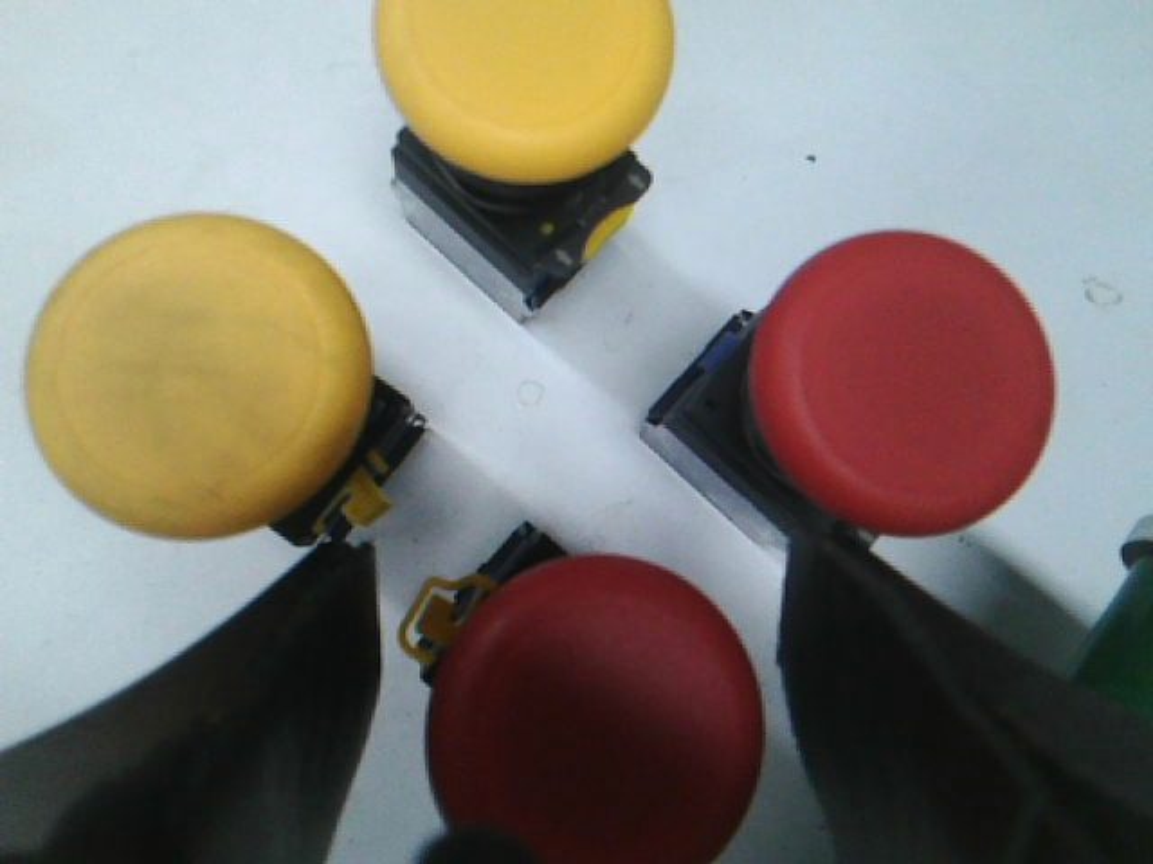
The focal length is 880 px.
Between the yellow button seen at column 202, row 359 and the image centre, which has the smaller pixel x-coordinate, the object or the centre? the object
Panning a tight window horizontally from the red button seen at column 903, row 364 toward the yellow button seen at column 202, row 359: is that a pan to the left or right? left
